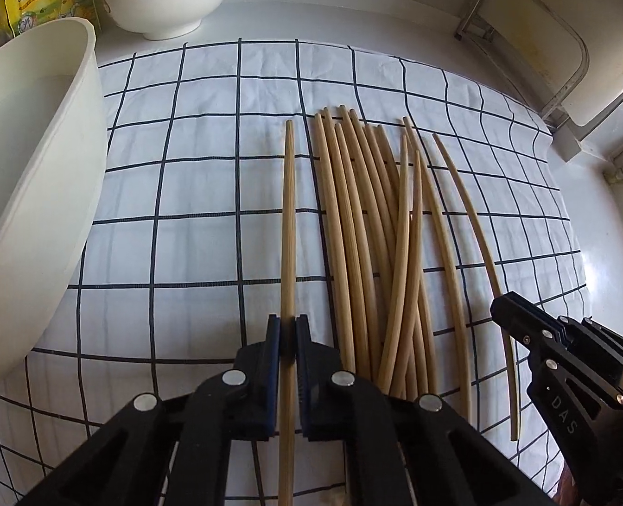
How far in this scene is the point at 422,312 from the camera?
0.152 meters

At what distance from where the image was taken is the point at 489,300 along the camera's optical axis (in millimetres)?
171

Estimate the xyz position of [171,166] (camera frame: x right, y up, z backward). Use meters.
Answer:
(-0.085, 0.054, -0.154)

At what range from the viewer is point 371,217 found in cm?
16.6

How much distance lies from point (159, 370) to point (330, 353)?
87 millimetres

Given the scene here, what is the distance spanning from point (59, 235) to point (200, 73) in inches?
6.37

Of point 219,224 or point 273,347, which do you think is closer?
point 273,347

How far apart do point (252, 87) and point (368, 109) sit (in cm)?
9.1

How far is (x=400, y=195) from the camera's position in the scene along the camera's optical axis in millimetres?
169

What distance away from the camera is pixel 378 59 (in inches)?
7.88

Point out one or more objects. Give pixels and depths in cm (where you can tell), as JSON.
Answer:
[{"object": "metal rack", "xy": [570, 31]}, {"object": "white checked cloth", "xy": [195, 173], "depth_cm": 15.6}, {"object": "single chopstick", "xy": [288, 219], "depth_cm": 14.9}, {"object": "large white basin", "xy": [10, 201]}]

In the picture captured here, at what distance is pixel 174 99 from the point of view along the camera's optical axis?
0.169m

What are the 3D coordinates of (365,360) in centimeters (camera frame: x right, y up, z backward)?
(2.8, -5.5, -13.6)

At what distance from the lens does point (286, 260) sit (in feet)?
0.462

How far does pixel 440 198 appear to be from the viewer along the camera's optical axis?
18.9cm

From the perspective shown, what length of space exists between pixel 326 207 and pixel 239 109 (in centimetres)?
9.6

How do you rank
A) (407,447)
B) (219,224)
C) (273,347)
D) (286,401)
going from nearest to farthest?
1. (407,447)
2. (273,347)
3. (286,401)
4. (219,224)

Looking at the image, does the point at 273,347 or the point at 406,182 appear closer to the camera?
the point at 273,347
